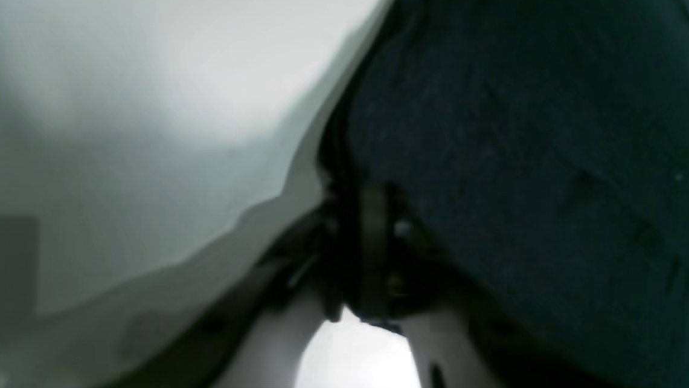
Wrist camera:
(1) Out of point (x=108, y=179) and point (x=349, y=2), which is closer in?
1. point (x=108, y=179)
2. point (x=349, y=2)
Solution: 1
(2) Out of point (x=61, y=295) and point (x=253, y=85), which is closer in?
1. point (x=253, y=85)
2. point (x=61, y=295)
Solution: 2
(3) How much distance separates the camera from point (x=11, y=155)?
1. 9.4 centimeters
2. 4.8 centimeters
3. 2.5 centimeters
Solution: 1
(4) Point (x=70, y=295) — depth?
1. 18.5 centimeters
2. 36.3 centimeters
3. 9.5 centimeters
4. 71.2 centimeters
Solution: 3
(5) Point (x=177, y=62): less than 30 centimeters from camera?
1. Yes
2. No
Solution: 1
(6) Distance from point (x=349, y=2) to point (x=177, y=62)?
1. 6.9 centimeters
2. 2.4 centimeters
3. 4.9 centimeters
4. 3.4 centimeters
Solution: 1
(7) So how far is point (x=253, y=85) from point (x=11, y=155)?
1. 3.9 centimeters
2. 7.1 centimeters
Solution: 2
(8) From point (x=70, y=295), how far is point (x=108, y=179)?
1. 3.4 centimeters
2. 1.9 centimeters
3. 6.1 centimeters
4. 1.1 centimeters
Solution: 1
